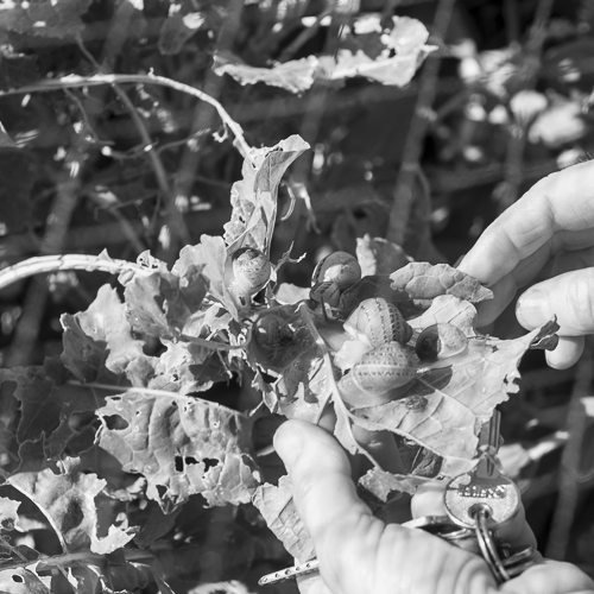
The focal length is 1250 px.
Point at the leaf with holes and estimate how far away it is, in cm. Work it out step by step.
Pixel: (453, 399)
Endpoints: (372, 430), (538, 333)
Size in the image = √((538 - 372)² + (430 - 333)²) = 192 px
Physical size ≈ 7.1 cm
Depth = focal length × physical size / size in the image = 1250 × 7.1 / 192 = 46.2 cm
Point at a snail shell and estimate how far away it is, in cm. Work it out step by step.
Pixel: (378, 374)
Endpoints: (343, 399), (412, 351)
Size in the image = √((412 - 343)² + (399 - 351)²) = 84 px
Physical size ≈ 3.0 cm
Depth = focal length × physical size / size in the image = 1250 × 3.0 / 84 = 44.6 cm
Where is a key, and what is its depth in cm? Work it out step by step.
Pixel: (484, 486)
Endpoints: (474, 528), (498, 411)
Size in the image = √((498 - 474)² + (528 - 411)²) = 119 px
Physical size ≈ 4.3 cm
Depth = focal length × physical size / size in the image = 1250 × 4.3 / 119 = 45.2 cm
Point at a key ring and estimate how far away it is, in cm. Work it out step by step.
Pixel: (488, 545)
Endpoints: (476, 506), (501, 582)
Size in the image = √((501 - 476)² + (582 - 506)²) = 80 px
Physical size ≈ 2.8 cm
Depth = focal length × physical size / size in the image = 1250 × 2.8 / 80 = 43.8 cm
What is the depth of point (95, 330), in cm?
53.3
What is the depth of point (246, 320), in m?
0.48
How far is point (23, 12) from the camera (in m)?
0.55
